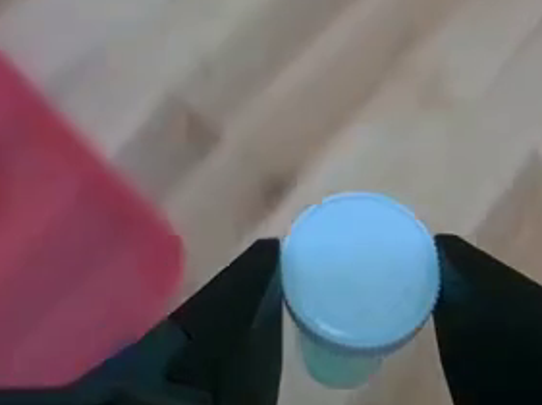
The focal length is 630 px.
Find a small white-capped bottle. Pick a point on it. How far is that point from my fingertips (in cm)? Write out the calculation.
Where the fingertips would meet: pixel (354, 266), depth ≈ 11.0 cm
Small white-capped bottle: pixel (357, 272), depth ≈ 9.1 cm
Forward = object depth − fingertip depth = 9.1 − 11.0 = -1.9 cm
Right of the fingertips ≈ -0.1 cm
Down from the fingertips ≈ -0.2 cm
Total distance = √(forward² + right² + down²) = √((-1.9)² + (-0.1)² + (-0.2)²) = 1.9 cm
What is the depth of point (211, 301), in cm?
7.9
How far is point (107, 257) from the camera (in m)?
0.299
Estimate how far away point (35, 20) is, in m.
0.327
